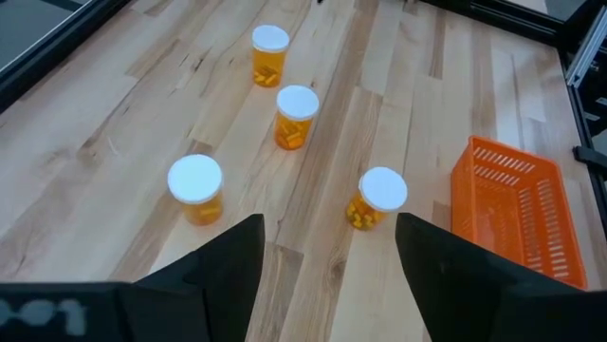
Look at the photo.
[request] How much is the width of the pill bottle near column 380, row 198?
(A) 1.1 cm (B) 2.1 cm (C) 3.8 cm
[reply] C
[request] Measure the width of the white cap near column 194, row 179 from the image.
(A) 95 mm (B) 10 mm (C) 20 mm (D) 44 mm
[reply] D
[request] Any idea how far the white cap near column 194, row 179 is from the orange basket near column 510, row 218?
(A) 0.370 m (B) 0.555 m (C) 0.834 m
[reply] A
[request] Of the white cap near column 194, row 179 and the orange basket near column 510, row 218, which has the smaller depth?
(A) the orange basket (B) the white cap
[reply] B
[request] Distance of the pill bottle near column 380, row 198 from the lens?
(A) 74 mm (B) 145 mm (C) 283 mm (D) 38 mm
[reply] C
